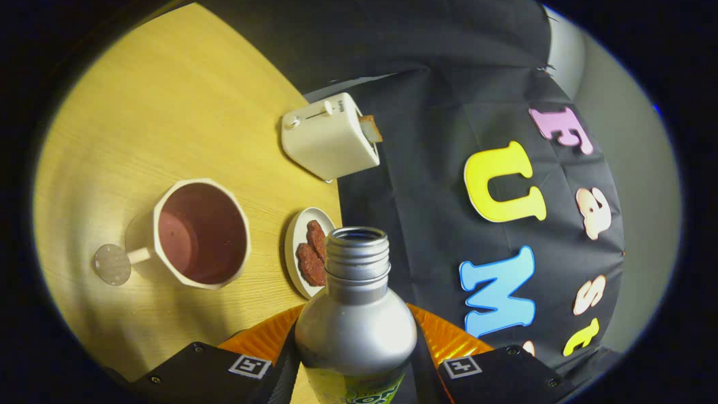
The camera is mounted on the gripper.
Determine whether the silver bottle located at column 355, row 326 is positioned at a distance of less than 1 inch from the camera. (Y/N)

N

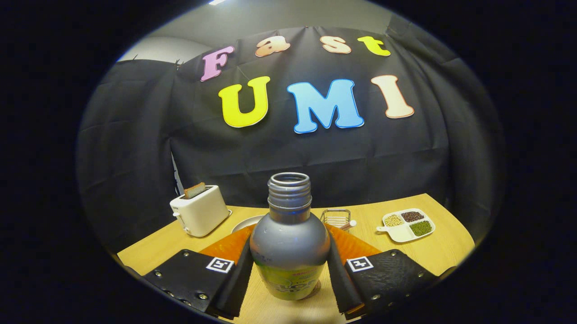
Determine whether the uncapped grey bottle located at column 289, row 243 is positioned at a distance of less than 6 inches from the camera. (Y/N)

Y

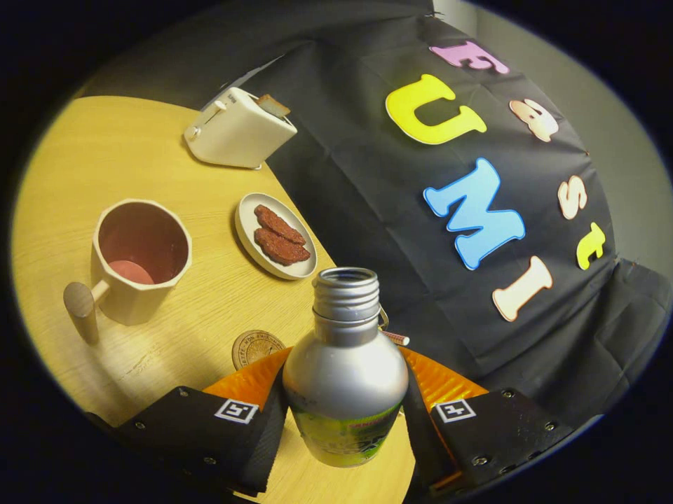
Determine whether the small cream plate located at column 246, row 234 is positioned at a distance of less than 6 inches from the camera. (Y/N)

N

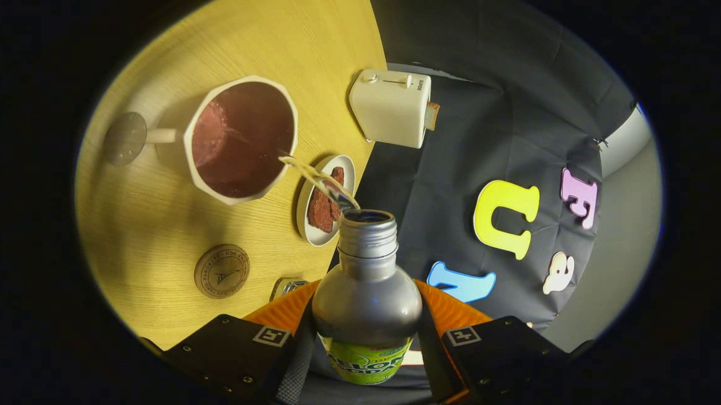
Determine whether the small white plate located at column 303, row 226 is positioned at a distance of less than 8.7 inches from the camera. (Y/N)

N

